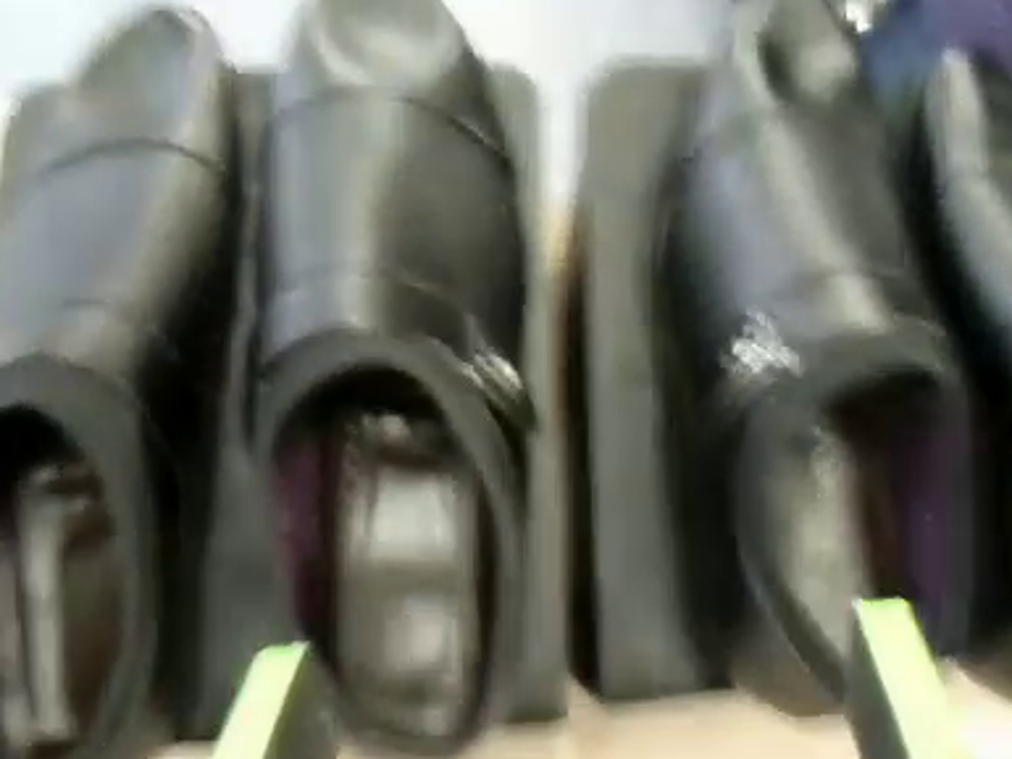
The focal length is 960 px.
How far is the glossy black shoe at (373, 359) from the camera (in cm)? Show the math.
Physical span ≈ 7.4 cm
Edge pixels: (256, 359), (516, 359)
Span in the image = 516 − 256 = 260 px
Distance from the camera = focal length × physical span ÷ span in the image = 960 × 7.4 ÷ 260 = 27.3 cm
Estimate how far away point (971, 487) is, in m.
0.306
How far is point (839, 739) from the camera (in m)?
0.407
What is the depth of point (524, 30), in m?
1.540
